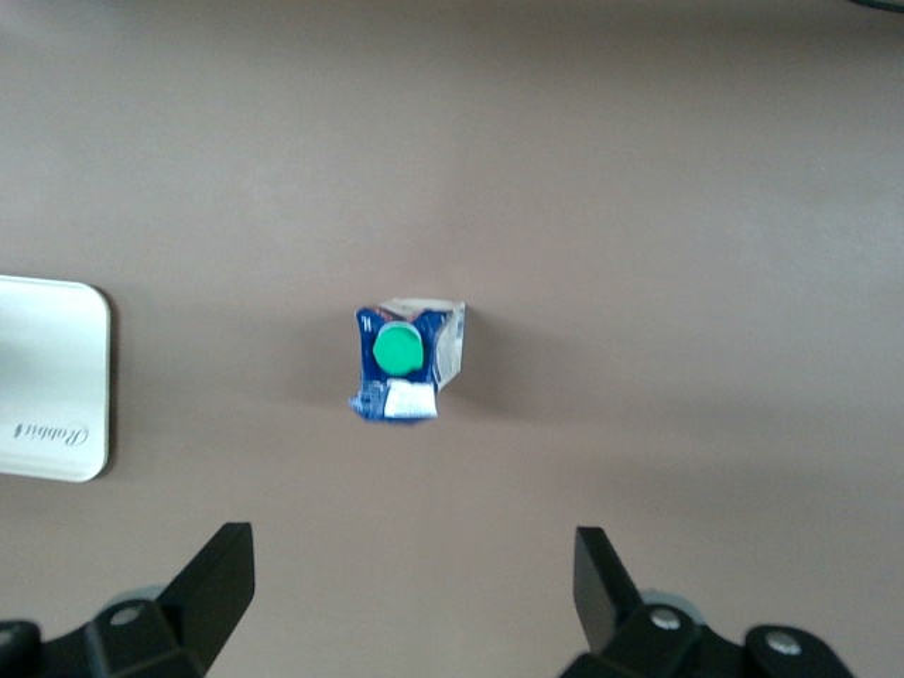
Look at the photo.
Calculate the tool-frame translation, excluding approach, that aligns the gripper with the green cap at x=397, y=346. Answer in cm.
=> The gripper should go 2.6 centimetres to the left and 3.2 centimetres up.
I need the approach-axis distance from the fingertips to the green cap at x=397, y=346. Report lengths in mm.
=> Roughly 207 millimetres ahead of the tips.
